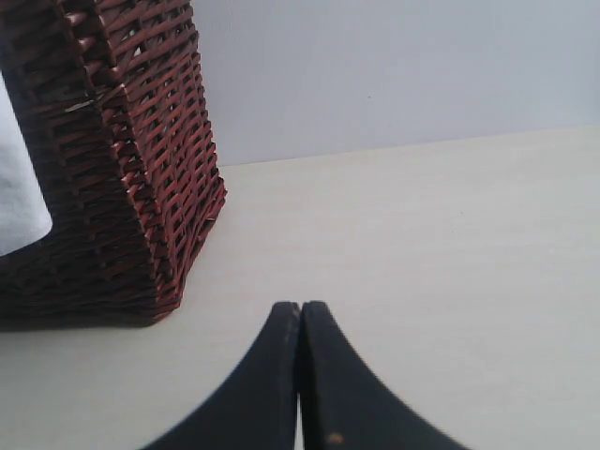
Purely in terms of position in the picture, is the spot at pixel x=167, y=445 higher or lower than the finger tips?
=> Lower.
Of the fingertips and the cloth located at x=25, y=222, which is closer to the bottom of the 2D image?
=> The fingertips.
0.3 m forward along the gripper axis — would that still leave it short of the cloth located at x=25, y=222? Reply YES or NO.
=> NO.
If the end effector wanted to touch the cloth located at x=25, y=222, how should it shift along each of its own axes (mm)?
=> 155 left / 31 down / 150 forward
